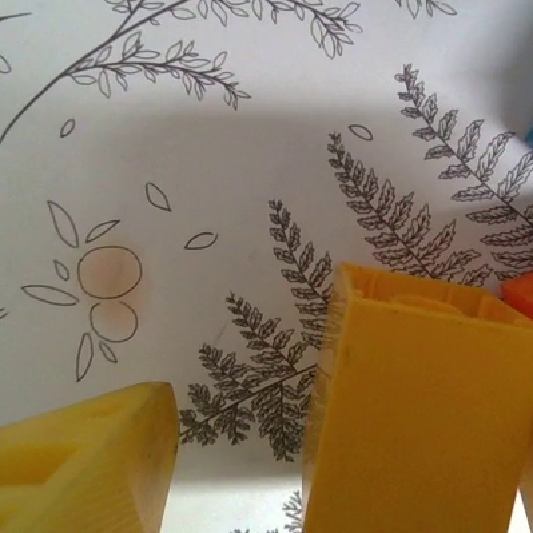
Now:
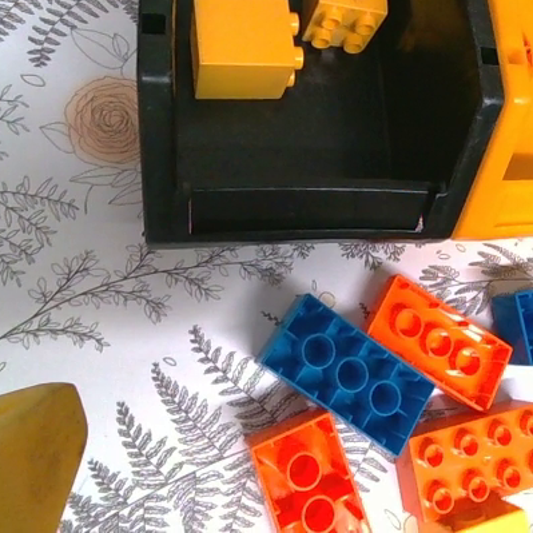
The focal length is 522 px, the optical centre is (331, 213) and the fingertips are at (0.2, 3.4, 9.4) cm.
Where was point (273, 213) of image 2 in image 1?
out of view
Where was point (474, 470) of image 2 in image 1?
out of view
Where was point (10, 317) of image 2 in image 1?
[72, 37]
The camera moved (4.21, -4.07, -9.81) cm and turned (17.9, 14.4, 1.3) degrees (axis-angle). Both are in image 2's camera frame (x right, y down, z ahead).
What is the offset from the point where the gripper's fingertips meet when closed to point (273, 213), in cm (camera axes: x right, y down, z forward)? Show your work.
Same point in image 1: out of view, so can't triangulate
Depth ≈ 18.8 cm
Right of the camera = (x - centre x) * depth / focal length = (273 - 331) * 18.8 / 522 = -2.1 cm
Down from the camera = (y - centre y) * depth / focal length = (213 - 213) * 18.8 / 522 = 0.0 cm
From the fingertips = (right, down, depth) - fingertips = (-2.1, 0.0, 18.8) - (0.2, 3.4, 9.4) = (-2.3, -3.4, 9.4) cm
Between the fingers? no
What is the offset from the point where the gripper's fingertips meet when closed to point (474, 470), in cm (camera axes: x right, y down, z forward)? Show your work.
Same point in image 1: out of view, so can't triangulate
Depth ≈ 20.6 cm
Right of the camera ≈ 5.7 cm
Down from the camera ≈ 10.3 cm
From the fingertips = (right, down, depth) - fingertips = (5.7, 10.3, 20.6) - (0.2, 3.4, 9.4) = (5.5, 6.9, 11.2) cm
Between the fingers? no
